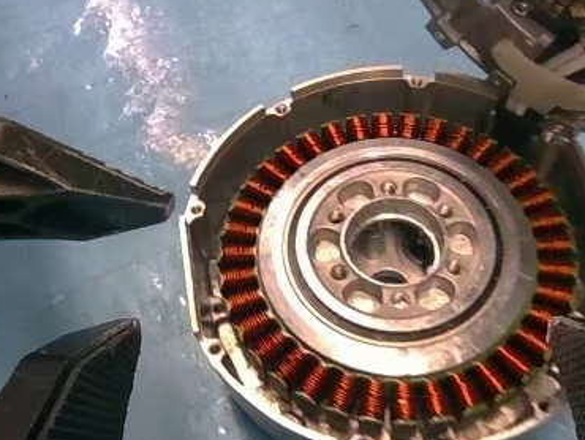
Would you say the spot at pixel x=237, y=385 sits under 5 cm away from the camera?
no
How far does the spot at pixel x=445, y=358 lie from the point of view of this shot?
The distance between the camera and the spot at pixel x=445, y=358 comes out to 12.1 cm.
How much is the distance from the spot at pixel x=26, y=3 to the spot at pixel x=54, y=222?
Measured point to point, the spot at pixel x=26, y=3 and the spot at pixel x=54, y=222 are 15.8 cm apart.
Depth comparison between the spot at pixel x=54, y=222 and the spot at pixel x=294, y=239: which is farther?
Out of the spot at pixel x=54, y=222 and the spot at pixel x=294, y=239, the one further from the camera is the spot at pixel x=294, y=239.
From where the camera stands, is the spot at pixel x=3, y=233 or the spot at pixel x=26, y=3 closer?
The nearer to the camera, of the spot at pixel x=3, y=233 and the spot at pixel x=26, y=3, is the spot at pixel x=3, y=233.
